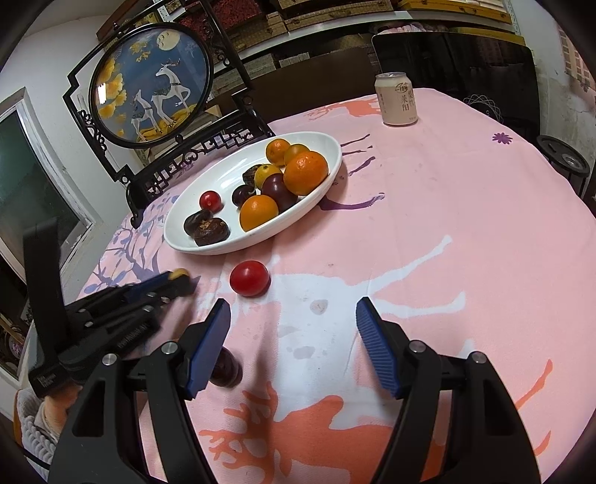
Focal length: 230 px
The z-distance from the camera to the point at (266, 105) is 102.8 cm.
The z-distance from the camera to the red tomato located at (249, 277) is 17.9 cm.
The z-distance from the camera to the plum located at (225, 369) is 13.1 cm.
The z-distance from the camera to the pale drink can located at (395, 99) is 28.6 cm.
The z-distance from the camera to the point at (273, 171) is 25.9 cm.
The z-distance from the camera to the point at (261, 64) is 91.0 cm.
